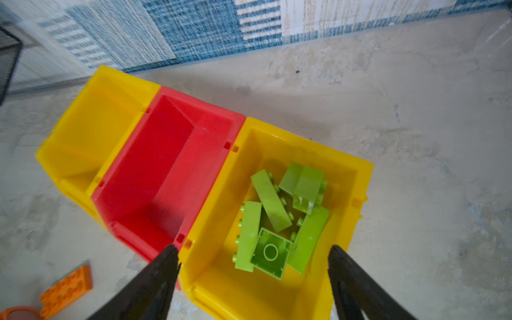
What horizontal direction, left or right, takes the orange brick near (75,284) to the red container near (152,191) in this picture? Answer: Right
Which direction on screen, down or up, brings the orange brick near (75,284) to the red container near (152,191)? Answer: Up
Compared with the orange brick near (75,284), is the yellow container near (77,154) down or up in the picture? Answer: Up
Say right or left: which way should the yellow container near (77,154) move to be centred horizontally in this photo? Answer: Right
